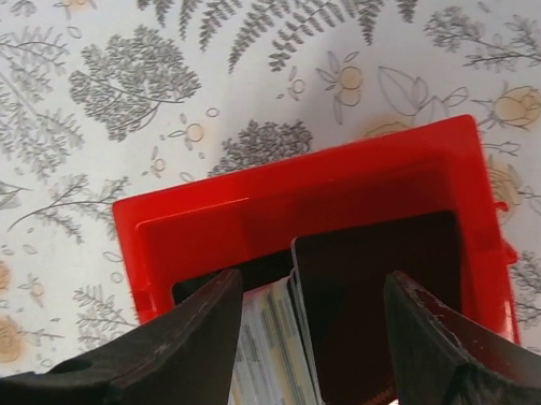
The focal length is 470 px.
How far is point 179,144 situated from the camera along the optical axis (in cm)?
24.0

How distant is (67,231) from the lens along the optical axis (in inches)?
10.53

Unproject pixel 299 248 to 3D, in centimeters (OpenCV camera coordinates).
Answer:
(0.9, 1.4, 13.8)

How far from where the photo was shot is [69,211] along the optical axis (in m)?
0.266

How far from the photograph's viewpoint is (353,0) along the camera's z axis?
20.6 cm

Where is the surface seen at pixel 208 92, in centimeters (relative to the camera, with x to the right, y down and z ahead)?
(-3.0, -5.3, 23.3)

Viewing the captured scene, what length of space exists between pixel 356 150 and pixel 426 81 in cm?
8.2

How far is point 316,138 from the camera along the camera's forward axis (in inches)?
8.48

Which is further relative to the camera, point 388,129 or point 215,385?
point 388,129

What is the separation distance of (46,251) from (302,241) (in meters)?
0.191

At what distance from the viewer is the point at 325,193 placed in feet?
0.480

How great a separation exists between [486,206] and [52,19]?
242 millimetres

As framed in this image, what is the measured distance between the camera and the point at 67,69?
0.260 metres

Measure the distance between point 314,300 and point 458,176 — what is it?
2.21 inches

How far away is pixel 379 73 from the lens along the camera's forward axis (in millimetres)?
204

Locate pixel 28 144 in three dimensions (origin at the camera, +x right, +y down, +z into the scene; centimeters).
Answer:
(-13.4, -3.2, 27.3)

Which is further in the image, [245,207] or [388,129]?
[388,129]

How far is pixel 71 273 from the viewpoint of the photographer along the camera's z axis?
0.268 m

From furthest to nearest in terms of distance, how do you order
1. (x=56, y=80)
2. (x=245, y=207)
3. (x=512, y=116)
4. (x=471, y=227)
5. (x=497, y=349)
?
1. (x=56, y=80)
2. (x=512, y=116)
3. (x=245, y=207)
4. (x=471, y=227)
5. (x=497, y=349)

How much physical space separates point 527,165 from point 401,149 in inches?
3.43

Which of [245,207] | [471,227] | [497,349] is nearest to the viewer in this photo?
[497,349]

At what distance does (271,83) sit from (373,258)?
112 millimetres
